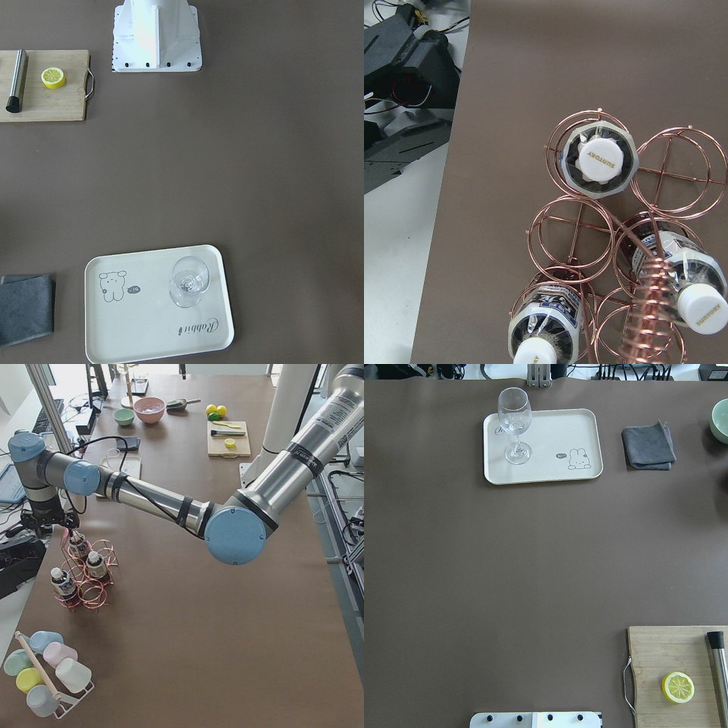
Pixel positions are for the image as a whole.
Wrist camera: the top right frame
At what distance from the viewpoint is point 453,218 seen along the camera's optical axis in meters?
0.479

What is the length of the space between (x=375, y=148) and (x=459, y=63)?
0.675 ft

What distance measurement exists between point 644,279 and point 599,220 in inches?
8.01

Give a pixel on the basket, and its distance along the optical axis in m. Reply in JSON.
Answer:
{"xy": [680, 170], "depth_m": 0.433}

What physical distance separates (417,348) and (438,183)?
0.800 feet

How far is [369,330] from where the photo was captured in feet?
1.970

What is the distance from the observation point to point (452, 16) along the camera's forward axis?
568 millimetres

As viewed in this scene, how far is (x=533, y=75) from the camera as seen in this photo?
1.497ft

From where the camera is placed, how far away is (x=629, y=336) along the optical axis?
23.0 centimetres

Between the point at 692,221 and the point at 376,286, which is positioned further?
the point at 376,286

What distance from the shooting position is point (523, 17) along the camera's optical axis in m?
0.456

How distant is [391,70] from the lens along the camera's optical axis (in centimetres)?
43.6

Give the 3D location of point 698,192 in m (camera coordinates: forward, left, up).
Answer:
(0.431, -0.187, -0.013)

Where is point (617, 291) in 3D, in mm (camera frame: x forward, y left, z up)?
(445, -91, -139)

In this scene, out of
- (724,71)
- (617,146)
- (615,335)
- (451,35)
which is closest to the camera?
(617,146)

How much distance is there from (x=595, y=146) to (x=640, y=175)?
22.2cm

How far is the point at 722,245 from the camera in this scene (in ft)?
1.404

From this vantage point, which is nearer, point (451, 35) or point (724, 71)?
point (724, 71)
